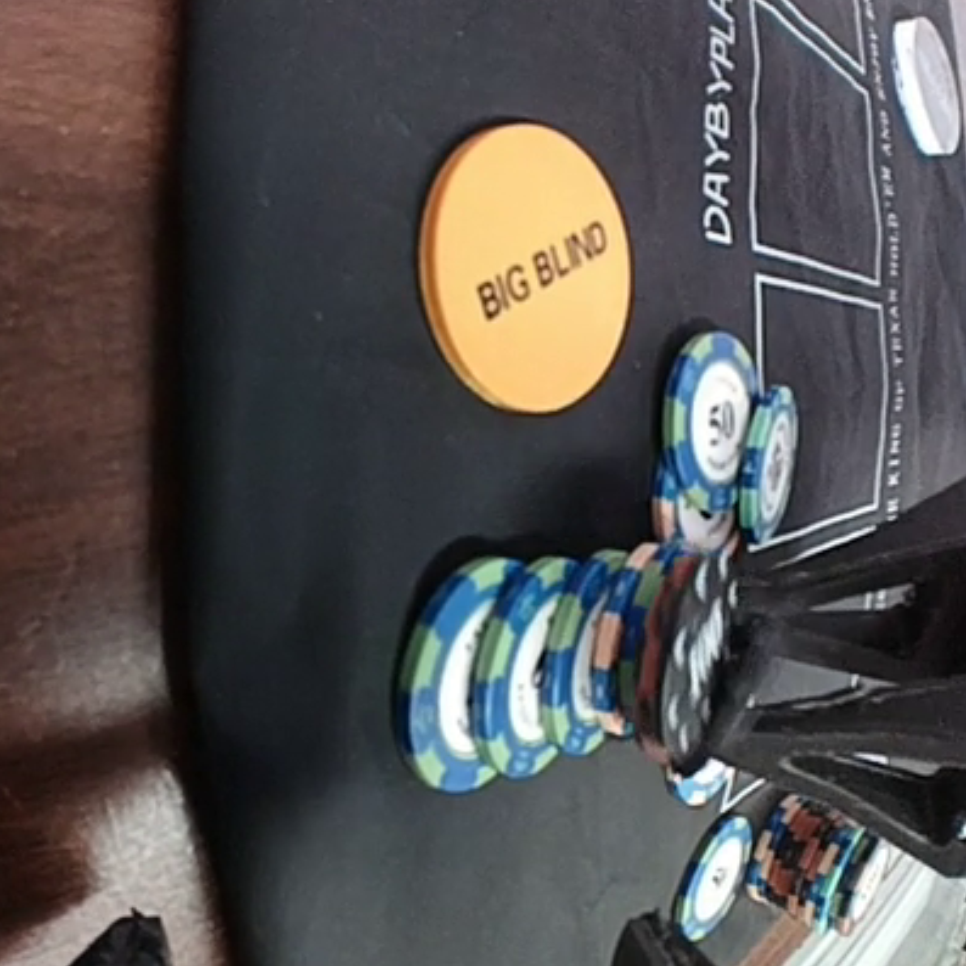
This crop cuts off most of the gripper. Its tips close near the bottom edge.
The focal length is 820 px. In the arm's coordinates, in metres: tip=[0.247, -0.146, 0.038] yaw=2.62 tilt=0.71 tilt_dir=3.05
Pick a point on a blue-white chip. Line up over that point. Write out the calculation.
Blue-white chip: pixel (441, 750)
Spot straight below the gripper: (287, 876)
Gap right in the picture ≈ 0.028 m
Gap up in the picture ≈ 0.013 m
Picture right, in the arm's axes = (cos(yaw), sin(yaw)) = (cos(2.62), sin(2.62)) = (-0.867, 0.498)
Picture up, in the arm's axes = (-sin(yaw), cos(yaw)) = (-0.498, -0.867)
Move = gap right · picture right + gap up · picture up = 0.028 · (-0.867, 0.498) + 0.013 · (-0.498, -0.867) = (-0.031, 0.003) m
Goal = tip + move = (0.247, -0.146) + (-0.031, 0.003) = (0.216, -0.143) m
Length of the move = √((-0.031)² + 0.003²) = 0.031 m
Lined up to begin with (within 0.02 m)? 0.031 ≥ 0.02, so no
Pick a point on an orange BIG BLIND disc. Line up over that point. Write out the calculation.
Orange BIG BLIND disc: pixel (526, 251)
Spot straight below the gripper: (287, 876)
Gap right in the picture ≈ 0.046 m
Gap up in the picture ≈ 0.092 m
Picture right, in the arm's axes = (cos(yaw), sin(yaw)) = (cos(2.62), sin(2.62)) = (-0.867, 0.498)
Picture up, in the arm's axes = (-sin(yaw), cos(yaw)) = (-0.498, -0.867)
Move = gap right · picture right + gap up · picture up = 0.046 · (-0.867, 0.498) + 0.092 · (-0.498, -0.867) = (-0.086, -0.057) m
Goal = tip + move = (0.247, -0.146) + (-0.086, -0.057) = (0.161, -0.203) m
Length of the move = √((-0.086)² + (-0.057)²) = 0.103 m
Lined up to begin with (within 0.02 m)? 0.103 ≥ 0.02, so no
